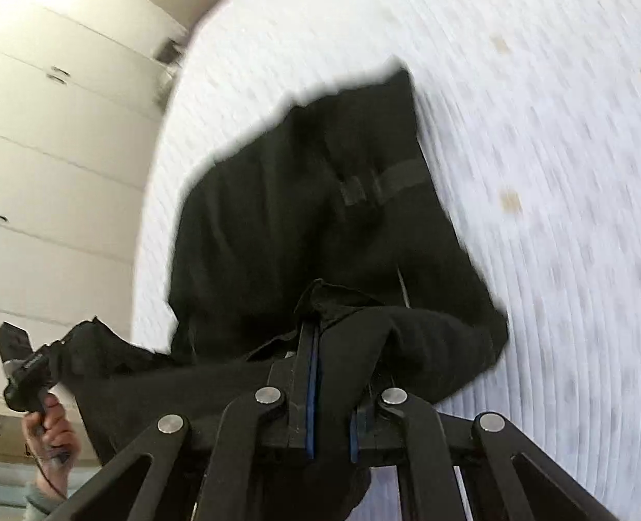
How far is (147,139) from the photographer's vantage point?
1.49 m

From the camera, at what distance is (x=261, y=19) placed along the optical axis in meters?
0.77

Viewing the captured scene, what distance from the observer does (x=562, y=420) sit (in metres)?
0.19

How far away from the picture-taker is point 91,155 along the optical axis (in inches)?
47.47

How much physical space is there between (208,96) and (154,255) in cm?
48.7

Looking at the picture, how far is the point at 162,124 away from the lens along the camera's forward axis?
1.56m

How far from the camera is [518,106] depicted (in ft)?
0.89

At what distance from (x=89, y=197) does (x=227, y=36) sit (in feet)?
3.23

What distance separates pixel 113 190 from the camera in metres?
1.31

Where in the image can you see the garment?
(312, 198)

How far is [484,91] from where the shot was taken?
11.89 inches

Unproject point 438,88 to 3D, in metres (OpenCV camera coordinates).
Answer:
(0.154, -0.227, 0.344)

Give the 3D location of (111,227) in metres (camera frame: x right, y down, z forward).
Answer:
(-1.038, -0.156, 1.288)

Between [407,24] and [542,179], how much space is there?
37.0 centimetres

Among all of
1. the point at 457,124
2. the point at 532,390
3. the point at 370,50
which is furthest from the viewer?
the point at 370,50

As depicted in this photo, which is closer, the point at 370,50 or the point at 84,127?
the point at 370,50

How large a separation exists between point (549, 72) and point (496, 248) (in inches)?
9.58

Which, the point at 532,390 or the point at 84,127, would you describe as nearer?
the point at 532,390
